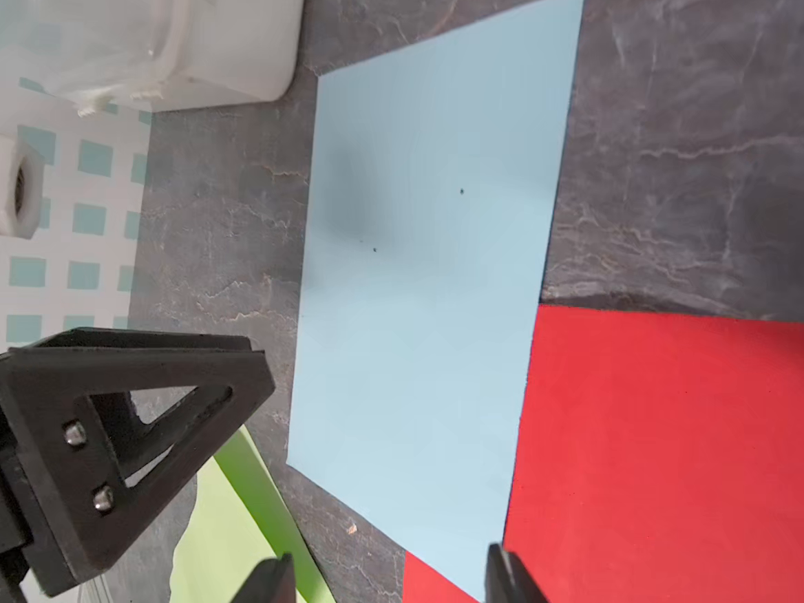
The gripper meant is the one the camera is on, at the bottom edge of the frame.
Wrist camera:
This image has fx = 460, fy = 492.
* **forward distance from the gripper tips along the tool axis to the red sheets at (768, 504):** 0.03 m
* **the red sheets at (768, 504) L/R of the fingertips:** Right
